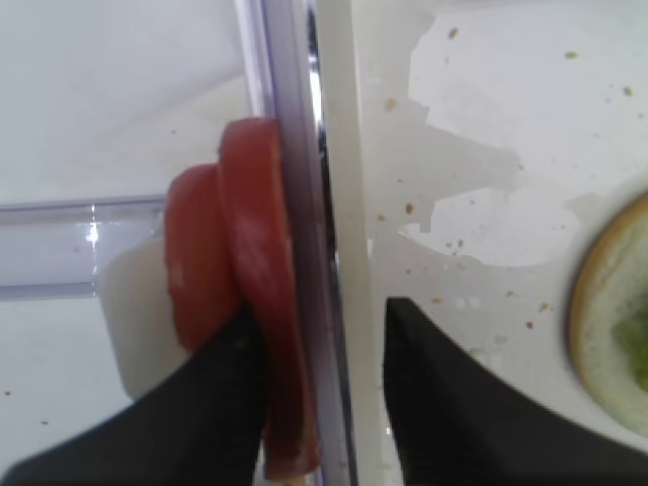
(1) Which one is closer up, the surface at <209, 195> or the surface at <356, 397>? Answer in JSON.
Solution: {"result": "surface at <209, 195>"}
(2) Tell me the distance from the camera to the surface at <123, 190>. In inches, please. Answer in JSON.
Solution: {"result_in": 6.4}
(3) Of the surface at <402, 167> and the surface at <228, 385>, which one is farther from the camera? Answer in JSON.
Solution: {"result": "surface at <402, 167>"}
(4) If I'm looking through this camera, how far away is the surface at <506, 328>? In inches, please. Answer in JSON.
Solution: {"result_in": 6.6}
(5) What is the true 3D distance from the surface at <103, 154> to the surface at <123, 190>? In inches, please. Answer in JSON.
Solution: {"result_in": 0.5}
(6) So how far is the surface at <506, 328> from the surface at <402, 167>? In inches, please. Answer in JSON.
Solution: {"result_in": 2.6}
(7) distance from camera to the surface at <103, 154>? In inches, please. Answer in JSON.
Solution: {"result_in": 6.3}
